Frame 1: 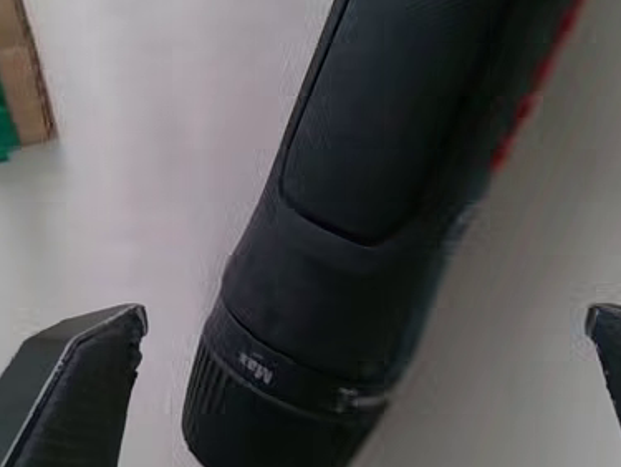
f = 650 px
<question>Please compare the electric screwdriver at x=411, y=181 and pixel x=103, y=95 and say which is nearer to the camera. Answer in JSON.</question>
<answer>{"estimate": "electric screwdriver at x=411, y=181"}</answer>
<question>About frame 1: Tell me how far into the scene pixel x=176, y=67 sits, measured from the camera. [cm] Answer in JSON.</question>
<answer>{"estimate_cm": 14.1}</answer>
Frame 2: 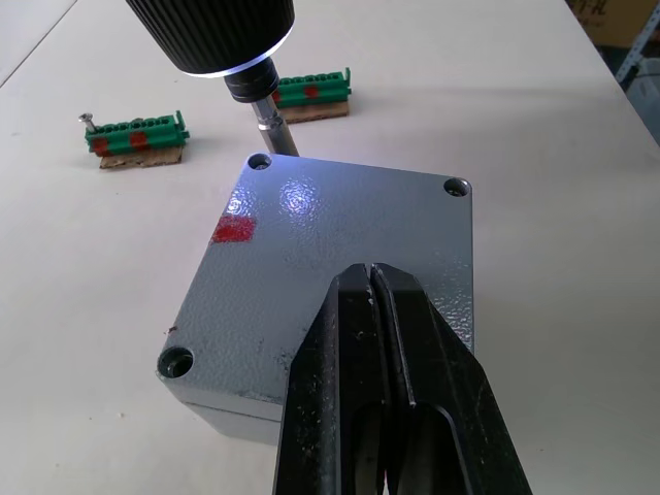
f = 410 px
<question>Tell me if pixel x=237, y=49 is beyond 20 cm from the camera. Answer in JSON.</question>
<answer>{"estimate": false}</answer>
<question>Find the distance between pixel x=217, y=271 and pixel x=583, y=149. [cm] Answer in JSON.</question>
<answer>{"estimate_cm": 21.4}</answer>
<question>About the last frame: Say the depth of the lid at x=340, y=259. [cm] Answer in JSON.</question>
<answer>{"estimate_cm": 11.2}</answer>
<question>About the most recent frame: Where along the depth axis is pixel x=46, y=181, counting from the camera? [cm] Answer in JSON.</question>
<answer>{"estimate_cm": 21.0}</answer>
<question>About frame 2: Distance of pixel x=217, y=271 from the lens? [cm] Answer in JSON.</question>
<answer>{"estimate_cm": 10.9}</answer>
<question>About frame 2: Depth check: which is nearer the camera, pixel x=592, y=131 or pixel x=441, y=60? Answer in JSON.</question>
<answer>{"estimate": "pixel x=592, y=131"}</answer>
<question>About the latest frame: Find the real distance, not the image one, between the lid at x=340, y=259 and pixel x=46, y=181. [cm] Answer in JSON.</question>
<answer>{"estimate_cm": 18.3}</answer>
